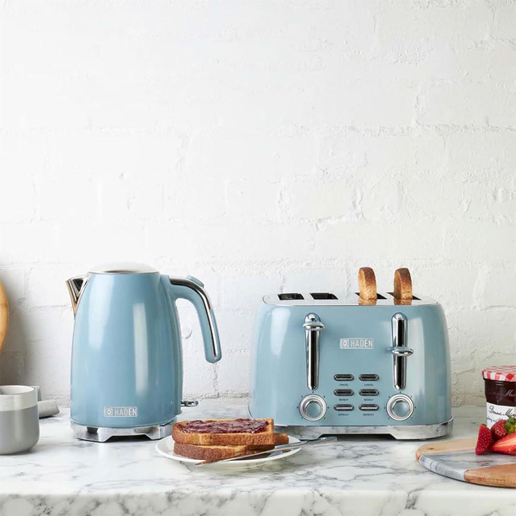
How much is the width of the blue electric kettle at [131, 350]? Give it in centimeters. 22.0 cm.
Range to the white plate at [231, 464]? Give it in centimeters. 162.0 cm.
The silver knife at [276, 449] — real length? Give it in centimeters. 20.8 cm.
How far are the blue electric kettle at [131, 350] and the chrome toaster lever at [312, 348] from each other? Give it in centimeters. 27.4 cm.
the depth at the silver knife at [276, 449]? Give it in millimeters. 1649 mm.
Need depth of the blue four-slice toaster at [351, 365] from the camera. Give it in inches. 69.2 in.
